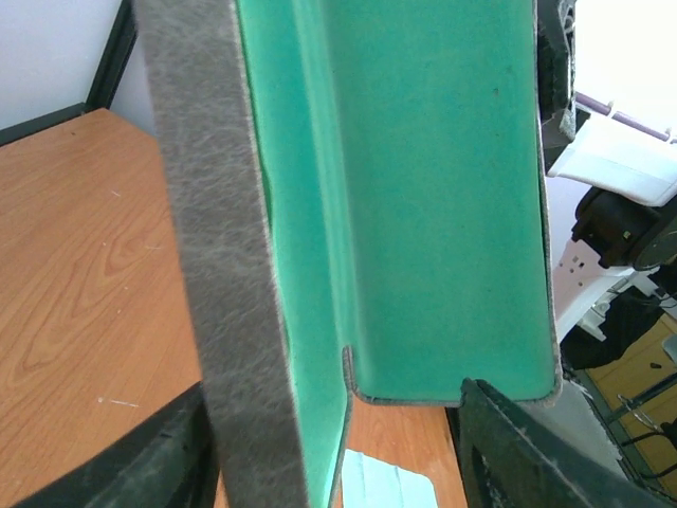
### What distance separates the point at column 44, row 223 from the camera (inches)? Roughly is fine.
18 in

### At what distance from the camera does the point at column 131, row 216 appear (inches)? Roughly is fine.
21 in

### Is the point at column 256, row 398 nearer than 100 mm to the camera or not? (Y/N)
Y

